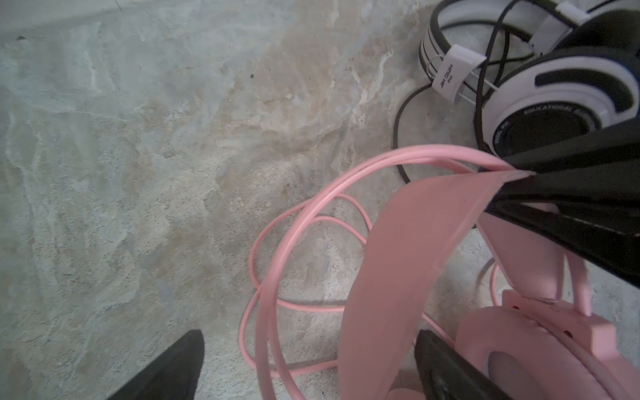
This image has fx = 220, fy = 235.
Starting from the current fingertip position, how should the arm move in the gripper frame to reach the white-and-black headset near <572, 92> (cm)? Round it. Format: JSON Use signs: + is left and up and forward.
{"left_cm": -20, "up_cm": 9, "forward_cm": 13}
